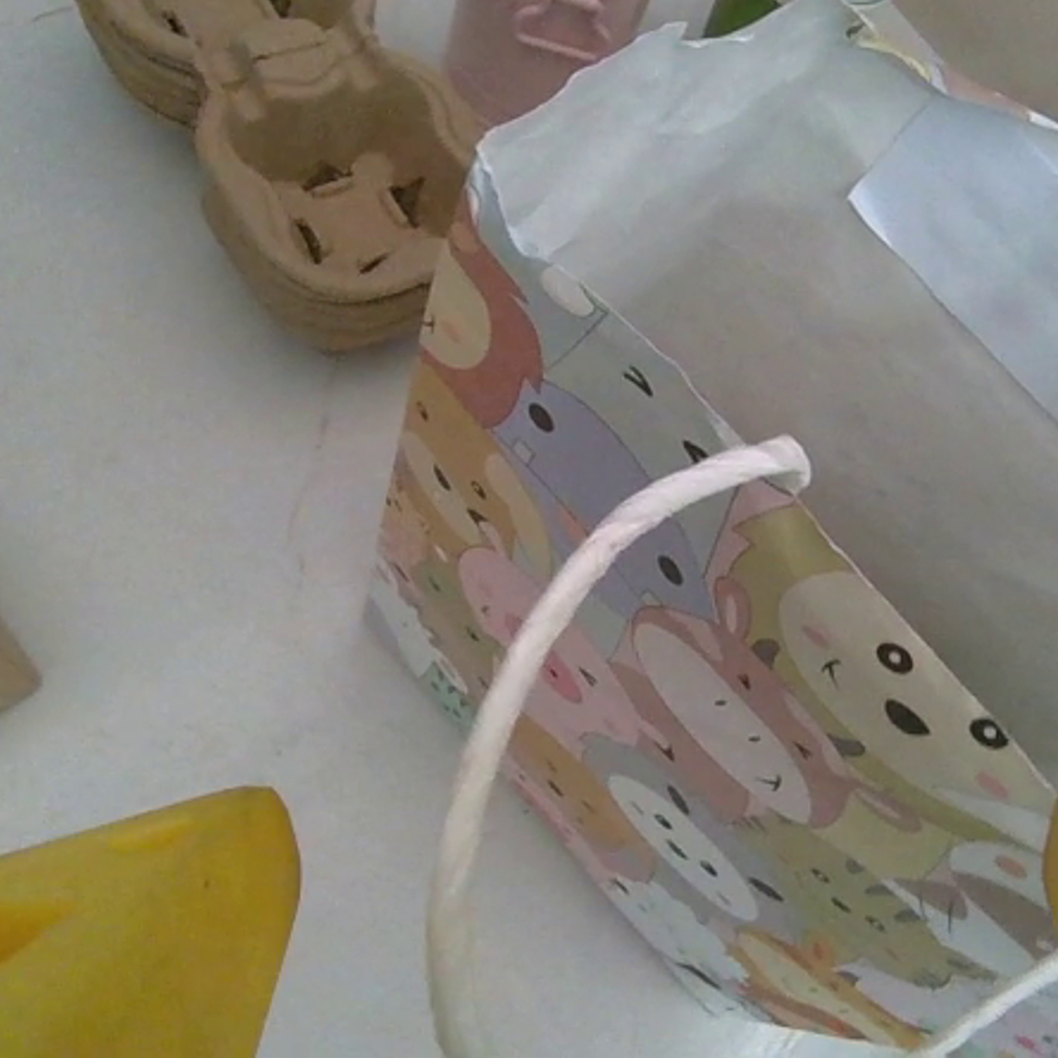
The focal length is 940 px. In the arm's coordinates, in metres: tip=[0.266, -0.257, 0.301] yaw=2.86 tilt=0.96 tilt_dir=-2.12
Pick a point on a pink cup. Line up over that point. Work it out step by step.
Pink cup: pixel (554, 5)
Spot straight below the gripper: (388, 921)
Offset right in the picture ≈ 0.016 m
Offset up in the picture ≈ 0.365 m
Picture right, in the arm's axes = (cos(yaw), sin(yaw)) = (cos(2.86), sin(2.86)) = (-0.961, 0.278)
Picture up, in the arm's axes = (-sin(yaw), cos(yaw)) = (-0.278, -0.961)
Move = offset right * picture right + offset up * picture up = 0.016 * (-0.961, 0.278) + 0.365 * (-0.278, -0.961) = (-0.117, -0.346) m
New position = tip + move = (0.266, -0.257) + (-0.117, -0.346) = (0.149, -0.603) m
Distance to move = sqrt((-0.117)^2 + (-0.346)^2) = 0.365 m
Lined up to begin with (within 0.02 m)? 0.365 >= 0.02, so no
